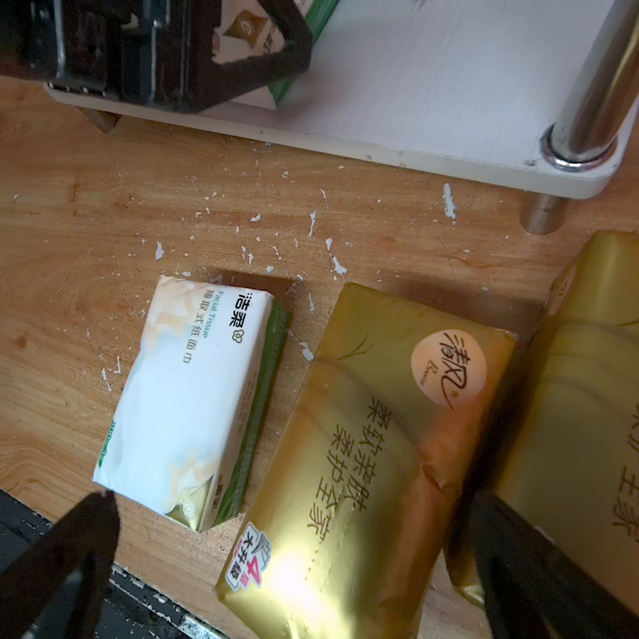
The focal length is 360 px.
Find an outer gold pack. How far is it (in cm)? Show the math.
Pixel: (339, 542)
Opposite edges: (278, 447), (452, 508)
Apparent size = √((452 − 278)² + (508 − 447)²) = 184 px
Physical size ≈ 7.8 cm
Distance from the camera = focal length × physical size / apparent size = 360 × 7.8 / 184 = 15.3 cm
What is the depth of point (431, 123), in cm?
20.8
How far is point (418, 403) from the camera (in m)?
0.152
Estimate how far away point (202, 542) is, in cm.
24.4
